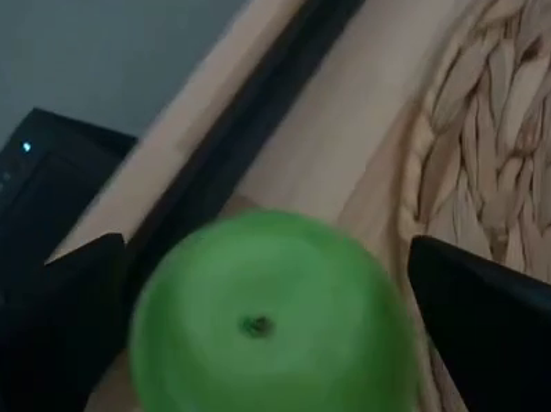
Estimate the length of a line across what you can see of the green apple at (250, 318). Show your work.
Actual size ≈ 5.4 cm
Opposite edges: (134, 318), (406, 318)
Size in the image = 406 - 134 = 272 px
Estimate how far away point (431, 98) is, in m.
0.185
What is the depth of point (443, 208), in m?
0.174
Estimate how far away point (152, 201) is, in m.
0.160
